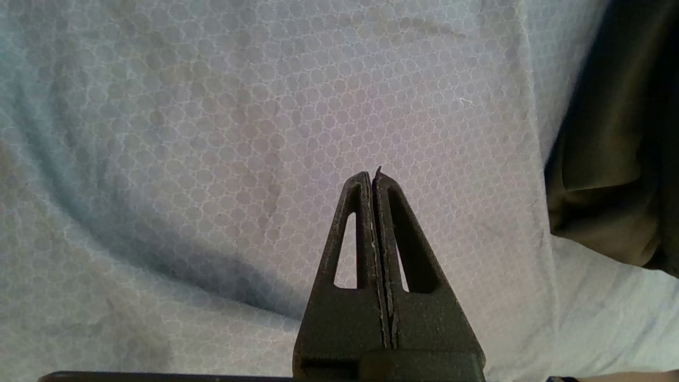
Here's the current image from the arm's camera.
true distance the surface at <593, 121> to the surface at <303, 181>: 0.22 m.
